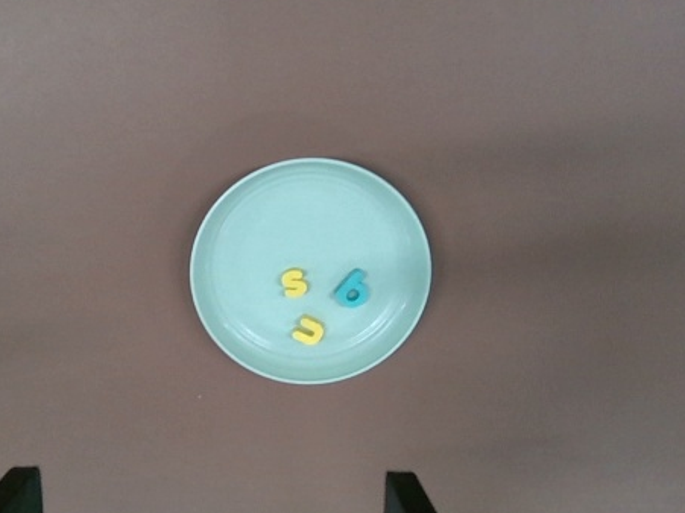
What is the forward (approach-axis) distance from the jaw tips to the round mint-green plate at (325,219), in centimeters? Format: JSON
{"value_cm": 33.3}

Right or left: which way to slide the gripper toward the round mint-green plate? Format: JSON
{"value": "right"}

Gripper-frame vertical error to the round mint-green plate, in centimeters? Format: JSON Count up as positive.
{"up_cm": 6.4}

